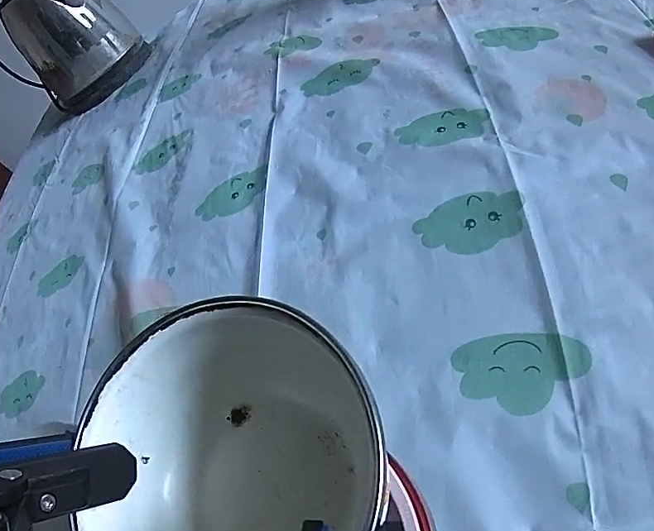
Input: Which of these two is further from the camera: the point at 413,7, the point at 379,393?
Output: the point at 413,7
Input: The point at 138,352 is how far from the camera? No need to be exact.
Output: approx. 16 cm
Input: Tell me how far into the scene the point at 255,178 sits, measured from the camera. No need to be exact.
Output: approx. 40 cm
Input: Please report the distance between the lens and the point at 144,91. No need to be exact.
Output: approx. 62 cm
